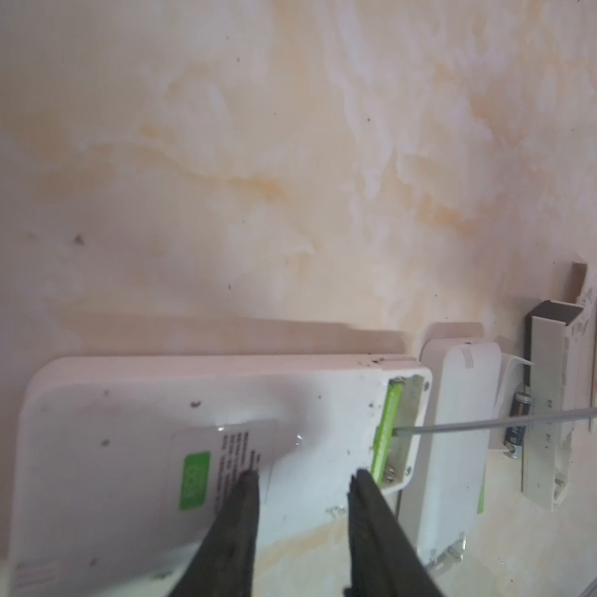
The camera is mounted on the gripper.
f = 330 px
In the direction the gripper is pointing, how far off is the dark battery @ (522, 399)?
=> About 0.11 m along the axis.
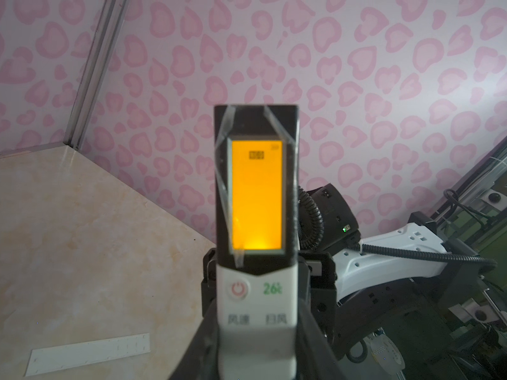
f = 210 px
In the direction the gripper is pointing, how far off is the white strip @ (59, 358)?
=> About 0.11 m along the axis.
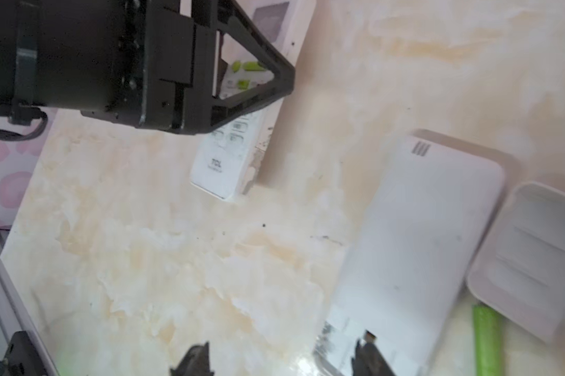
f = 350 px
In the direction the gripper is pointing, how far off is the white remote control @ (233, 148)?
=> About 0.14 m along the axis.
